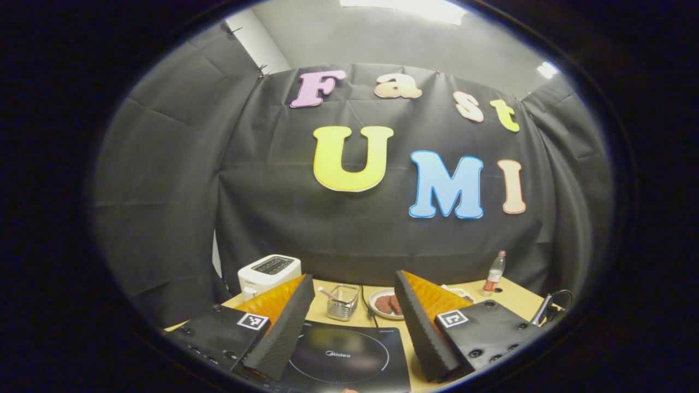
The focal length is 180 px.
the spot at pixel (470, 256) camera range = 0.625 metres
the spot at pixel (356, 328) camera range = 0.337 metres
the spot at pixel (423, 204) camera range = 0.691 metres
the spot at pixel (373, 195) camera range = 0.704 metres
the spot at pixel (336, 101) camera range = 0.790 metres
the spot at pixel (268, 314) camera range = 0.076 metres
